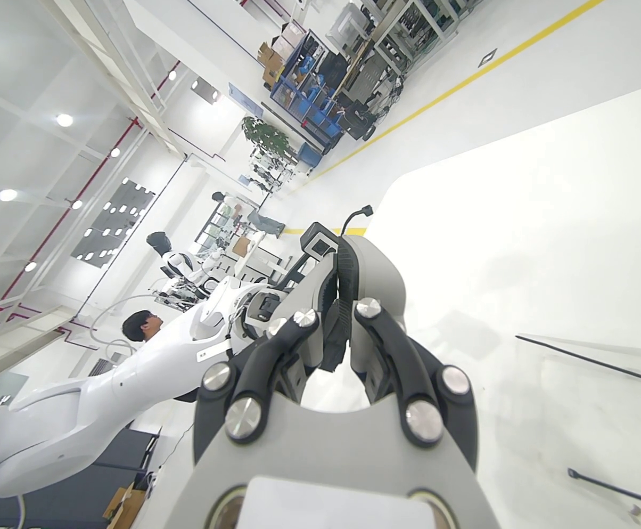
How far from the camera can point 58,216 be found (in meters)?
4.876

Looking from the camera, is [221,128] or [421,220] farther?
[221,128]

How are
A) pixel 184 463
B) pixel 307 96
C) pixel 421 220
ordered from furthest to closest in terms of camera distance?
1. pixel 307 96
2. pixel 184 463
3. pixel 421 220

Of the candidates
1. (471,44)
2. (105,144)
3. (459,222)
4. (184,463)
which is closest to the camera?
(459,222)

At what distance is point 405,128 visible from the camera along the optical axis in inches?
96.63

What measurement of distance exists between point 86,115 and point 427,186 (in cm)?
636.8

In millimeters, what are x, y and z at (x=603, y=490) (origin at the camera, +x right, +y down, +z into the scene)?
(182, 145, 145)

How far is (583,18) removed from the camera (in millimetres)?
1162

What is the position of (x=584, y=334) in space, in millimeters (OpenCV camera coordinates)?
(219, 58, 185)

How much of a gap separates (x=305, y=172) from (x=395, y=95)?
275.2cm

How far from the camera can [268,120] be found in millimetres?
4870

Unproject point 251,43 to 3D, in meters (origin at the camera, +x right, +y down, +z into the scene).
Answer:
(-1.177, -3.828, 3.982)

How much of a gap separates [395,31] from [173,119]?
16.282ft

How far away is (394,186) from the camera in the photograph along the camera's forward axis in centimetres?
59.9

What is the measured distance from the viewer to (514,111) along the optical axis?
1286 millimetres

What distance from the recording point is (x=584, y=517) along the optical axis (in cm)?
14.7

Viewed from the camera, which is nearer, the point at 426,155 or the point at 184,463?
the point at 426,155

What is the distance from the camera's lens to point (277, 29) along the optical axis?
14.854 feet

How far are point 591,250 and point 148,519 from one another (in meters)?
4.678

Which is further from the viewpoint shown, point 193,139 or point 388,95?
point 193,139

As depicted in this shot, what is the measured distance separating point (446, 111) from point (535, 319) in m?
2.374

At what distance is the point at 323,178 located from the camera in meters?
4.288

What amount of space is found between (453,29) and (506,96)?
84.48 inches
